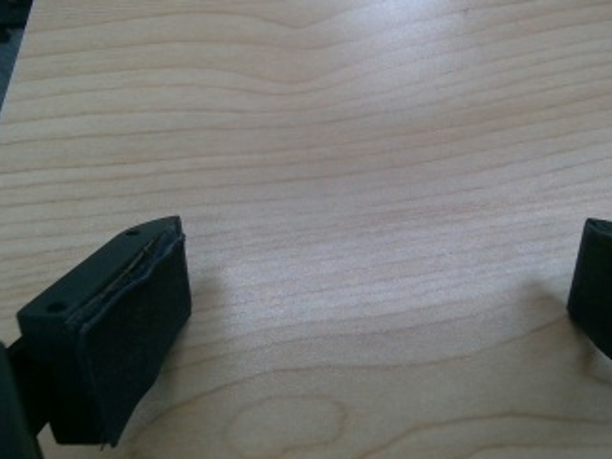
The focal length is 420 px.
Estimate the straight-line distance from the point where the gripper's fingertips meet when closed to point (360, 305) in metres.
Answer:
0.017

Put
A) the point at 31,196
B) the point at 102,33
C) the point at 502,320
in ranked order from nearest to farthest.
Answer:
the point at 502,320, the point at 31,196, the point at 102,33

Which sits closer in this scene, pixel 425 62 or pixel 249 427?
pixel 249 427

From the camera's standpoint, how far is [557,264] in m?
0.100

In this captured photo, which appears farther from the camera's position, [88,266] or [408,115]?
[408,115]

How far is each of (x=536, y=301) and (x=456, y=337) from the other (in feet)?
0.073

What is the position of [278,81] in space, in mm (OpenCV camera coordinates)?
(-8, -46, 130)

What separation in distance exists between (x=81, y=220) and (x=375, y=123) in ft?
0.281

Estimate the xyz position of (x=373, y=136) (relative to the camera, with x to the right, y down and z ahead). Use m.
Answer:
(0.020, -0.027, 0.119)

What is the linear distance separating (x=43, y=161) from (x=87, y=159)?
1.3cm

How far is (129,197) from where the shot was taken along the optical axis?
0.116 m

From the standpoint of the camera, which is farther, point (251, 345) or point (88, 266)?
point (251, 345)

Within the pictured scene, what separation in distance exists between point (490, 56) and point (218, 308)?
0.114m

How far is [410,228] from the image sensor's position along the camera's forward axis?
0.350 ft

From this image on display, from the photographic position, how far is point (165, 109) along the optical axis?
0.419 feet

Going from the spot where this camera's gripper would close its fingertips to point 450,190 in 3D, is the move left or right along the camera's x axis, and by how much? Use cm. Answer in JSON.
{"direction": "right", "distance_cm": 2.1}

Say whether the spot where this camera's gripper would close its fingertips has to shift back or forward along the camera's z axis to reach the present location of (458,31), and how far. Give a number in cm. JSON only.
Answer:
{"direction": "forward", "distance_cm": 2.3}

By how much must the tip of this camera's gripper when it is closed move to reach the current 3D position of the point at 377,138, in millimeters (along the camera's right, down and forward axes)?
(3, -34, 7)

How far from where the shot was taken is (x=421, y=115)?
4.79 inches

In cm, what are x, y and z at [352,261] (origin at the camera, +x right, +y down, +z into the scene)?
(1.2, 0.8, 10.4)

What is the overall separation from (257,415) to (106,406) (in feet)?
0.116

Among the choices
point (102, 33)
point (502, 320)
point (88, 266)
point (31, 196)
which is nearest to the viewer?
point (88, 266)

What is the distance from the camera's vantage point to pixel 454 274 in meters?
0.101

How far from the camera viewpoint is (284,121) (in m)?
0.123

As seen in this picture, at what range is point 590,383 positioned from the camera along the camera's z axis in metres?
0.088

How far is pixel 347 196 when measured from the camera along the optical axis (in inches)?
4.41

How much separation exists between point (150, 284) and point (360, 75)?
91mm
